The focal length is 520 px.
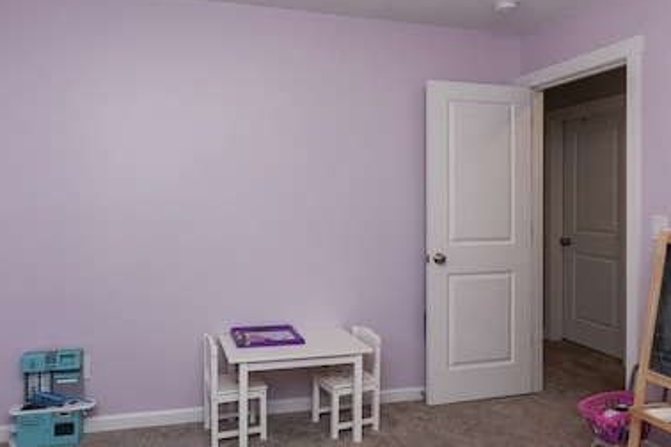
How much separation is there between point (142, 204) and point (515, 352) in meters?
2.55

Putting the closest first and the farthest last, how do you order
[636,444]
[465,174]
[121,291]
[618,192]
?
[636,444] → [121,291] → [465,174] → [618,192]

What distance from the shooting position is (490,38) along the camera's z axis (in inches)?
142

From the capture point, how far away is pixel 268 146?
310cm

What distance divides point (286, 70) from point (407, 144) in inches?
35.9

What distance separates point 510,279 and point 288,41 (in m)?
2.09

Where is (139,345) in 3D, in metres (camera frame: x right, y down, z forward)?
(-1.11, 0.68, 2.92)

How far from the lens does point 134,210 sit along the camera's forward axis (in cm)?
287

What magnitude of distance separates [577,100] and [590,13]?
6.02 ft

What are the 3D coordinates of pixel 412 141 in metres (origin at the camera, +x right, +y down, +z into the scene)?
(0.49, -0.54, 3.40)

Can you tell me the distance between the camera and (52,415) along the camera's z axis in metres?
2.63

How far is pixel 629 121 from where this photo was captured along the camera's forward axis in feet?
9.30

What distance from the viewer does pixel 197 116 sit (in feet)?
9.69

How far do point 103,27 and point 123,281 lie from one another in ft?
4.64

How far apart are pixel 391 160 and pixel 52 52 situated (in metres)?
2.06

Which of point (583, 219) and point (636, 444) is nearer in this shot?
point (636, 444)

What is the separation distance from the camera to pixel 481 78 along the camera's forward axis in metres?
3.59

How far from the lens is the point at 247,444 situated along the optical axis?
271 cm

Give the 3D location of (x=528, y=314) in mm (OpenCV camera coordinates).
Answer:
(1270, 599, 3573)

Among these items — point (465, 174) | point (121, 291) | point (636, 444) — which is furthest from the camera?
point (465, 174)

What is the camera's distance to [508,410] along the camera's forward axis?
3.29m

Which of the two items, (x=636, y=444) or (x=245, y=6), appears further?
(x=245, y=6)

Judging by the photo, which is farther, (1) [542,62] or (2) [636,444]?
(1) [542,62]
